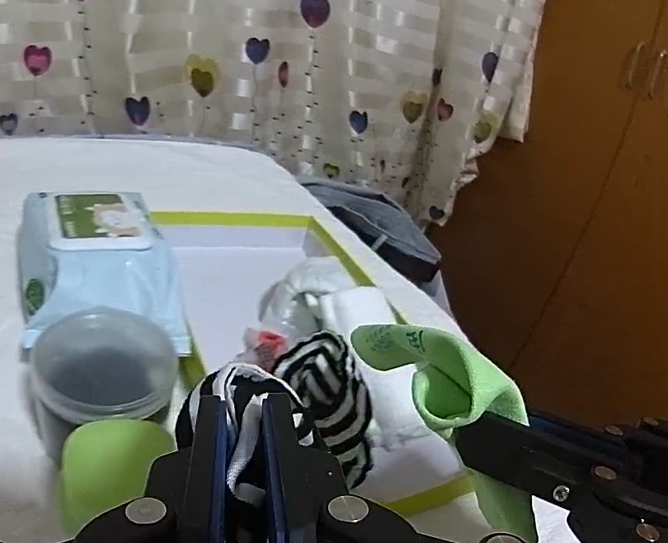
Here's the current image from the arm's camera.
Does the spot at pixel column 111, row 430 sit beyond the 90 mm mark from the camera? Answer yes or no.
Yes
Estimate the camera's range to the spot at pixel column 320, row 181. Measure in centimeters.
89.7 cm
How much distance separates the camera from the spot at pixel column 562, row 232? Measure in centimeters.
99.6 cm
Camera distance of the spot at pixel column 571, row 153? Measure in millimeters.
963 mm
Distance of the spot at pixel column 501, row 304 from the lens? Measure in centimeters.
113.8 cm
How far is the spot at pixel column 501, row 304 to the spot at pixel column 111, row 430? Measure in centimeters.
107.2 cm
